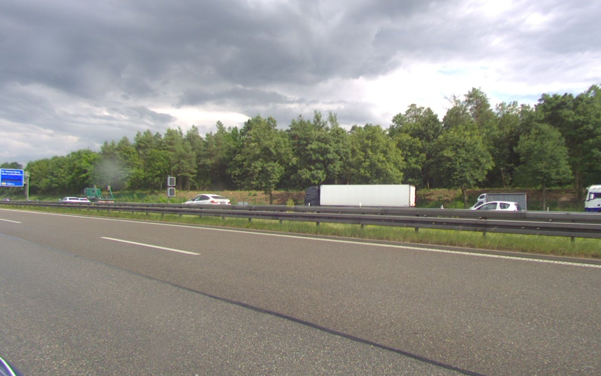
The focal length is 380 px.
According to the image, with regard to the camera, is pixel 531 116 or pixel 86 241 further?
pixel 531 116

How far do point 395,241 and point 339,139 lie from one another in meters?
54.7

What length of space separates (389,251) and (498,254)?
2.68 meters

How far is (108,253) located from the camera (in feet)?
33.0

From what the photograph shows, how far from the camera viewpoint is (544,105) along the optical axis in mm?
63853

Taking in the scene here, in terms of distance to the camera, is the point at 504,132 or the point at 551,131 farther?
the point at 504,132

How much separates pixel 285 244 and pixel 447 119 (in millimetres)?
68937

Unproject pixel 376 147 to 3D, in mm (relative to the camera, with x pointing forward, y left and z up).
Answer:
(58764, -11758, 6103)

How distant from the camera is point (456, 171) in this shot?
52015mm

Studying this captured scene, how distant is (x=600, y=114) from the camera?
161 feet

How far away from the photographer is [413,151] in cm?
6243

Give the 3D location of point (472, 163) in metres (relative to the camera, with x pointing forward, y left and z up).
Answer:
(51.88, -23.71, 3.29)

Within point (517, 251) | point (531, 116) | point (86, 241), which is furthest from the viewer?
point (531, 116)

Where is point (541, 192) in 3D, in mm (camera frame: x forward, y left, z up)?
(57819, -37409, -655)

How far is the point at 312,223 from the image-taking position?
50.2 ft

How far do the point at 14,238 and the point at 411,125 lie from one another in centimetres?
6350

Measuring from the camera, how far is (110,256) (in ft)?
30.9

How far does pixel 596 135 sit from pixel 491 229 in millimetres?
53368

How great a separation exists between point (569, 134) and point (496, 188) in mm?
18315

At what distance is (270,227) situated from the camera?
589 inches

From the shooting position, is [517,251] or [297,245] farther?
[297,245]

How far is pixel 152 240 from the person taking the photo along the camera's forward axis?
1291 centimetres

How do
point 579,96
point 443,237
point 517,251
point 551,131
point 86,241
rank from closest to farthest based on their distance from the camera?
point 517,251, point 443,237, point 86,241, point 551,131, point 579,96
